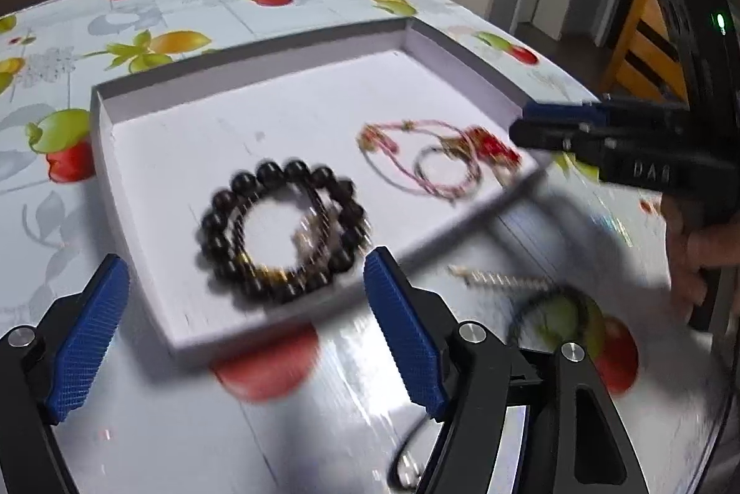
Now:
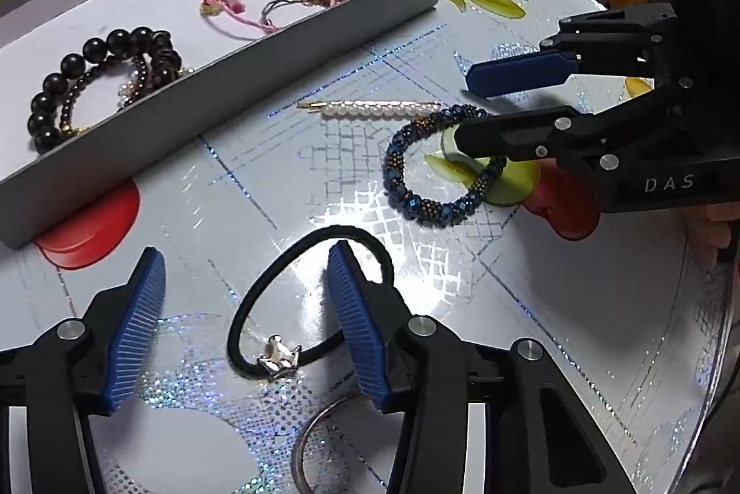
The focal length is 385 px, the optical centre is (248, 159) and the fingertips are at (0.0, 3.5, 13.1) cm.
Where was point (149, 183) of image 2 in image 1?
[328, 331]
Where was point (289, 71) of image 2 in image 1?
[447, 242]
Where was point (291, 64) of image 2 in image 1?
[451, 238]
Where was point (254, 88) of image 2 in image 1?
[422, 258]
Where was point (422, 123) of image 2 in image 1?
[535, 298]
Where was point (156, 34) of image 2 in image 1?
[340, 179]
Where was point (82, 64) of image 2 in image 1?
[254, 185]
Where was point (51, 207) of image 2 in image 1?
[245, 349]
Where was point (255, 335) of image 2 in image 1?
[408, 464]
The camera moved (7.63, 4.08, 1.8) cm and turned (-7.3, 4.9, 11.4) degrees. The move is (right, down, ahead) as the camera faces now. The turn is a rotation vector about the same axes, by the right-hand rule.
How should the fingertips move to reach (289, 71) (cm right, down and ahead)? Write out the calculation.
Match in image 1: (447, 242)
Lens distortion: too large to triangulate
Depth by eye ≈ 17.6 cm
Right of the camera = (x - centre x) · depth / focal length = (289 - 248) · 17.6 / 385 = 1.9 cm
Down from the camera = (y - centre y) · depth / focal length = (71 - 159) · 17.6 / 385 = -4.0 cm
From the fingertips = (right, down, depth) - fingertips = (1.9, -4.0, 17.6) - (0.0, 3.5, 13.1) = (1.9, -7.5, 4.5) cm
If I closed now, would that point be between the fingertips? no
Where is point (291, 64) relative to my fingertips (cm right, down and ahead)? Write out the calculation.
Match in image 1: (451, 238)
Lens distortion: too large to triangulate
Depth by eye ≈ 17.3 cm
Right of the camera = (x - centre x) · depth / focal length = (291 - 248) · 17.3 / 385 = 1.9 cm
Down from the camera = (y - centre y) · depth / focal length = (64 - 159) · 17.3 / 385 = -4.3 cm
From the fingertips = (right, down, depth) - fingertips = (1.9, -4.3, 17.3) - (0.0, 3.5, 13.1) = (1.9, -7.8, 4.2) cm
If I closed now, would that point be between the fingertips? no
